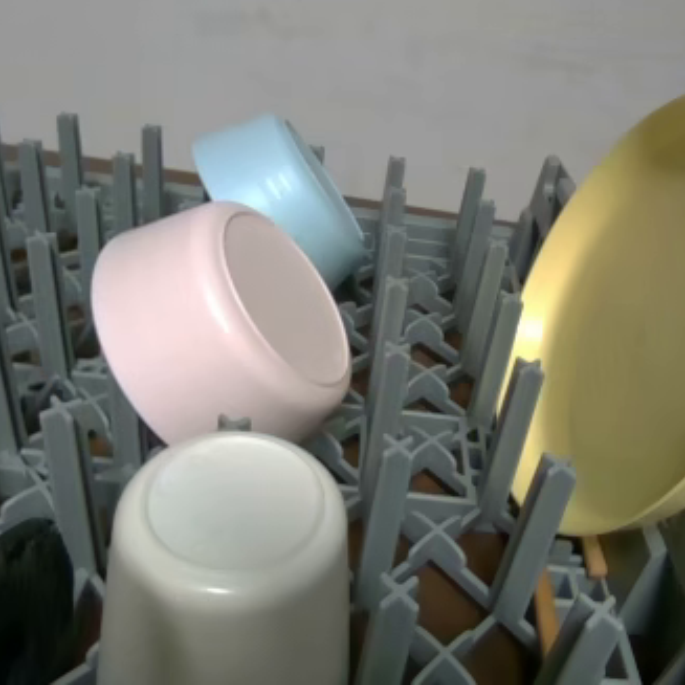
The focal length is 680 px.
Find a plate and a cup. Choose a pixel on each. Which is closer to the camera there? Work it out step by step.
Plate: at (679, 308), depth ≈ 26.9 cm
Cup: at (229, 558), depth ≈ 15.7 cm
Comparison: 15.7 < 26.9
Closer: cup
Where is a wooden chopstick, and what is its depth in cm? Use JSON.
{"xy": [547, 602], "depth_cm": 26.3}
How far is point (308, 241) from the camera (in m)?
0.348
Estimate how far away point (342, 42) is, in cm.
55.0
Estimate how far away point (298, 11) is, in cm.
53.9
